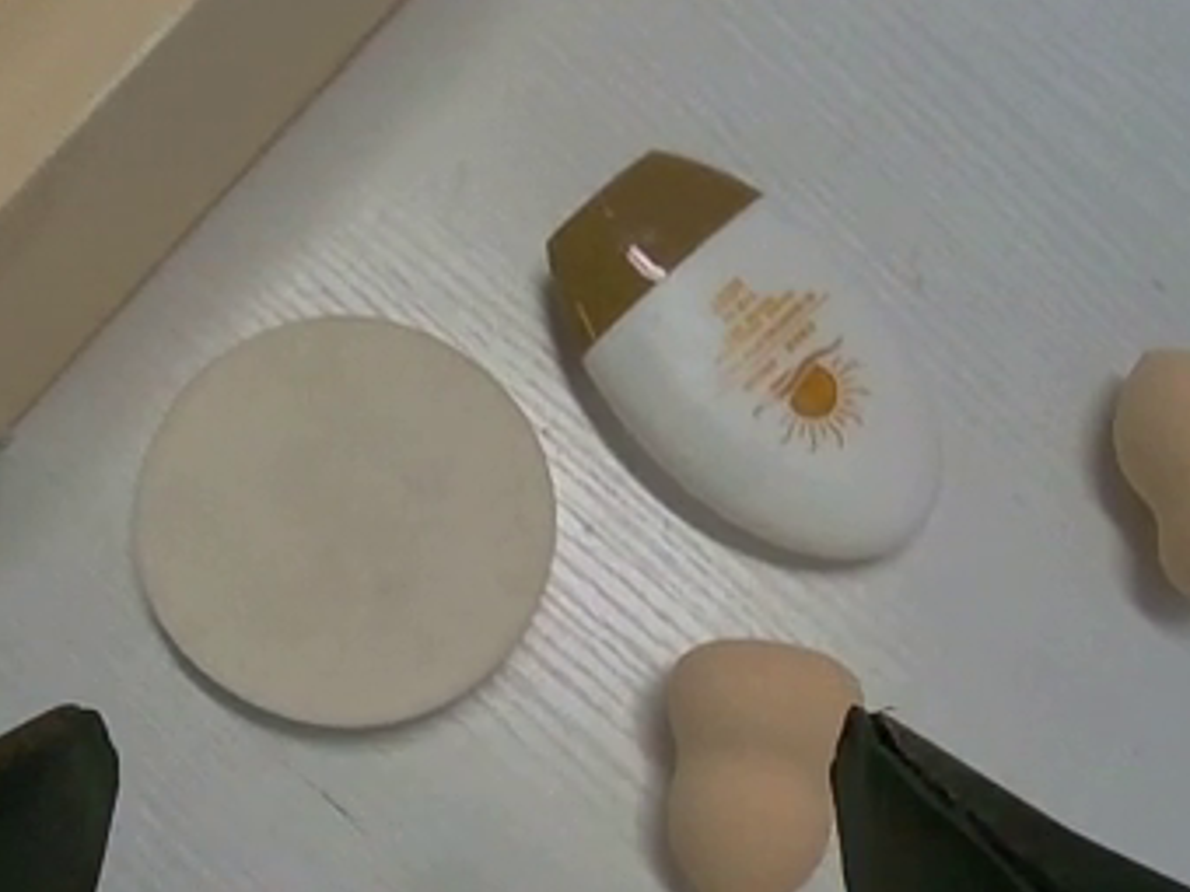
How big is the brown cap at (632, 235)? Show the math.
Real span: about 4.3 cm
Edge pixels: (560, 299), (709, 167)
Apparent span = sqrt((709 - 560)^2 + (299 - 167)^2) = 199 px
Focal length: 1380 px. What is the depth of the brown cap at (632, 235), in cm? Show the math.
Distance = focal length * real span / apparent span = 1380 * 4.3 / 199 = 29.8 cm
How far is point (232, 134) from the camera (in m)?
0.29
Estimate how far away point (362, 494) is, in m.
0.29
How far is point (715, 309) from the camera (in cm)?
28.6
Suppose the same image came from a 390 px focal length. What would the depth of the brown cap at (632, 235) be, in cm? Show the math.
Distance = focal length * real span / apparent span = 390 * 4.3 / 199 = 8.4 cm
